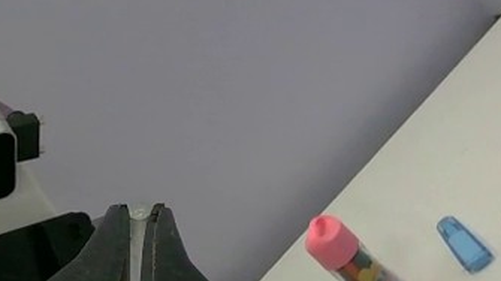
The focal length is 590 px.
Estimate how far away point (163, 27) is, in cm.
80.7
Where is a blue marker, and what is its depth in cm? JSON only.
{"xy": [461, 241], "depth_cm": 55.7}
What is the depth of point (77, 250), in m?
0.258
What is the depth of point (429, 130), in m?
0.775
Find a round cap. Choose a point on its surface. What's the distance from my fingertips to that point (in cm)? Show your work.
Where the fingertips would meet: pixel (140, 222), depth ≈ 14.9 cm
Round cap: pixel (332, 244), depth ≈ 52.3 cm
Ahead = object depth - fingertip depth = 52.3 - 14.9 = 37.4 cm
Right of the fingertips ≈ 15.6 cm
Down from the fingertips ≈ 6.8 cm
Distance = √(ahead² + right² + down²) = √(37.4² + 15.6² + 6.8²) = 41.1 cm
